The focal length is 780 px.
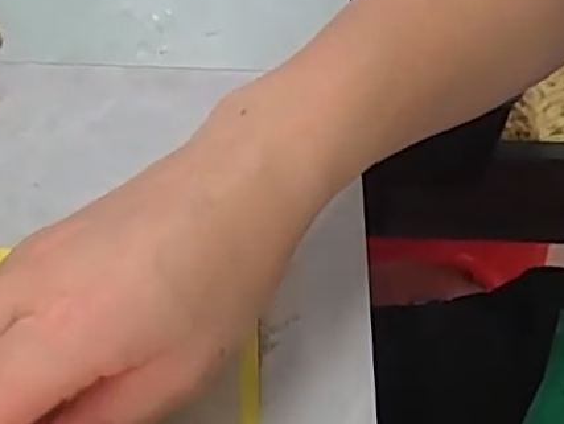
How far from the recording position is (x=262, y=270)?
0.799ft

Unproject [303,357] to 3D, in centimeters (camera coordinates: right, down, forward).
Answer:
(0.7, 5.3, 28.9)

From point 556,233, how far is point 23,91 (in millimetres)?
523

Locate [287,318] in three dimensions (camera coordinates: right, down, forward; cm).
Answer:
(0.2, 4.1, 29.9)

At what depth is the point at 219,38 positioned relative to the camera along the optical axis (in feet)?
1.378

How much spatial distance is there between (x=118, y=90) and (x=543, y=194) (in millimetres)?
432

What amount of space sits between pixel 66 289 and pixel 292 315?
115 millimetres

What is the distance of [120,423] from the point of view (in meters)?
0.224

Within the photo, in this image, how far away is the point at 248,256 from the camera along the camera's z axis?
0.781ft

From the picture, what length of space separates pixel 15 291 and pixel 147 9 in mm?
268

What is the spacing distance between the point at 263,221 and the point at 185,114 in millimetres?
149

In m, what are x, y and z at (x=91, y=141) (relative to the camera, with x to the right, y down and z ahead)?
(-0.089, -0.033, 0.358)

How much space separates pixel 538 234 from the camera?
73.9cm

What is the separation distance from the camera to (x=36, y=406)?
0.664 feet

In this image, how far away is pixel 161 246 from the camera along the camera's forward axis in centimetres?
21.5

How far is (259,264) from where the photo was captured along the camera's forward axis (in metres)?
0.242

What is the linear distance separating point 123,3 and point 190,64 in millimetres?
76

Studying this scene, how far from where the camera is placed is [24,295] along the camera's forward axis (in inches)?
8.27

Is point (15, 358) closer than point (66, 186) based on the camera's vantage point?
Yes
